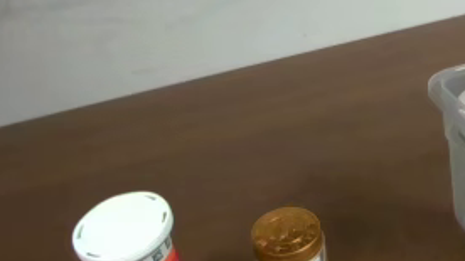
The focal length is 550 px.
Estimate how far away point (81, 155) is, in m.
0.512
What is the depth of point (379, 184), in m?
0.402
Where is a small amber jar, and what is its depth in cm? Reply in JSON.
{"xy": [287, 229], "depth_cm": 29.4}
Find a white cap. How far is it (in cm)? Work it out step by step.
Location: (127, 224)
Opposite edges: (74, 249), (170, 210)
Size in the image = √((170 − 74)² + (249 − 210)²) = 104 px
True size ≈ 3.2 cm
Distance from the camera = focal length × true size / size in the image = 550 × 3.2 / 104 = 16.9 cm
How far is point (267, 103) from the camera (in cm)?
54.2
